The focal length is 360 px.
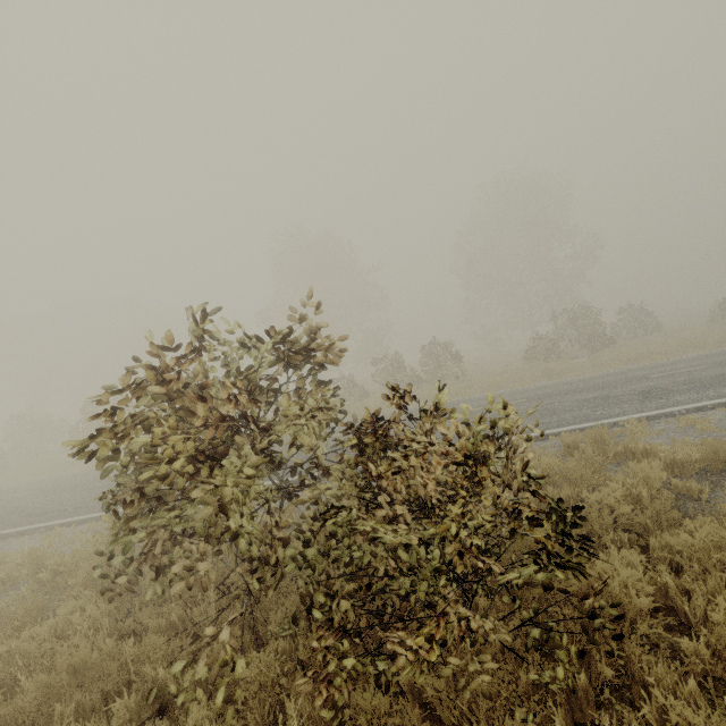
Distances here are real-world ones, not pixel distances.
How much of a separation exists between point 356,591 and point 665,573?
3.01m

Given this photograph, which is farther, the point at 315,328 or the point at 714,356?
the point at 714,356

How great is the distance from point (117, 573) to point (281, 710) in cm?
271

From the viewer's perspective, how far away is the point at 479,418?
8.72ft

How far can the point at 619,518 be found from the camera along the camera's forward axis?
4621 millimetres

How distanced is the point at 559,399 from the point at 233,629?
1077 centimetres

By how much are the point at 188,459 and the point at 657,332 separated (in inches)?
1280

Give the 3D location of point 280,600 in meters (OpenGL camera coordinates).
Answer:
(-0.92, -2.67, -4.07)

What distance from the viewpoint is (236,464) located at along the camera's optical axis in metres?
3.15

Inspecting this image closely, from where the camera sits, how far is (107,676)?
368 centimetres

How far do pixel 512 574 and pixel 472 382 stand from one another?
60.0 feet

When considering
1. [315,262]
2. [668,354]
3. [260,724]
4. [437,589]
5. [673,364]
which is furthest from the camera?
[315,262]

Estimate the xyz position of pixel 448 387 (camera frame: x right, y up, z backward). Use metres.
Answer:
(4.50, -1.28, -19.06)

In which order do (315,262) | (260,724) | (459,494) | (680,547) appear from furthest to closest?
(315,262) > (680,547) > (260,724) > (459,494)

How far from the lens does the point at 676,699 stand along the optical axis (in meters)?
2.51

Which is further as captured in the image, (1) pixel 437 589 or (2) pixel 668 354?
(2) pixel 668 354

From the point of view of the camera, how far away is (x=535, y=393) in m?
13.1

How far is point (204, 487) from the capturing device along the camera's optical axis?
8.93ft

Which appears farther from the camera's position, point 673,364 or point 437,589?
point 673,364

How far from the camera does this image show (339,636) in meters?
2.78
